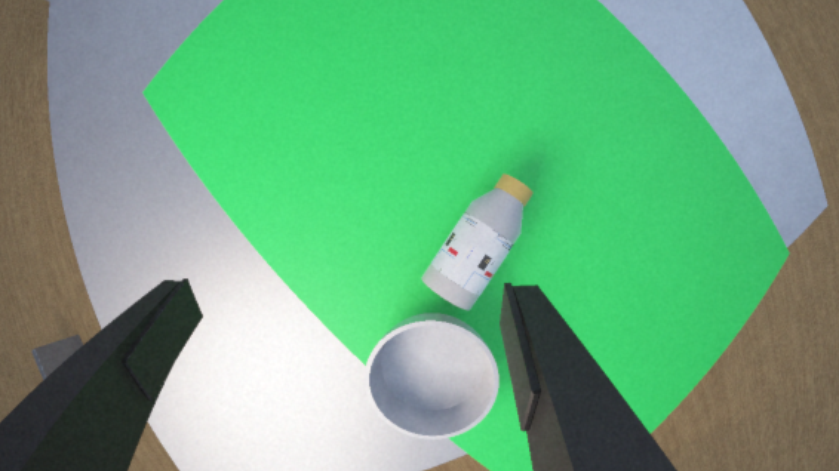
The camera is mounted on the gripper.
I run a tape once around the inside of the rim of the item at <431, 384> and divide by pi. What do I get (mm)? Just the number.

104

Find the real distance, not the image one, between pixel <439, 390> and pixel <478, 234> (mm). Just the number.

159

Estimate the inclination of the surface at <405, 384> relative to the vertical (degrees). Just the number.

90

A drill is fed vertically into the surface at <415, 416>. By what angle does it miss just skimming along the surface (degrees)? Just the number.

8

